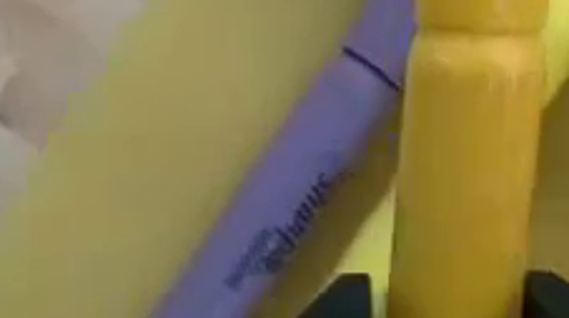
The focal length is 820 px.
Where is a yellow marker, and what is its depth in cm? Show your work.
Position in the image: (480, 83)
Edges: (397, 196), (529, 207)
Apparent size = sqrt((529 - 397)^2 + (207 - 196)^2) = 132 px
True size: about 1.6 cm
Distance from the camera = focal length * true size / apparent size = 820 * 1.6 / 132 = 9.9 cm
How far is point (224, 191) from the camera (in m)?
0.181
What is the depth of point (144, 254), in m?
0.185
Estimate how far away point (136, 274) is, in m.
0.184
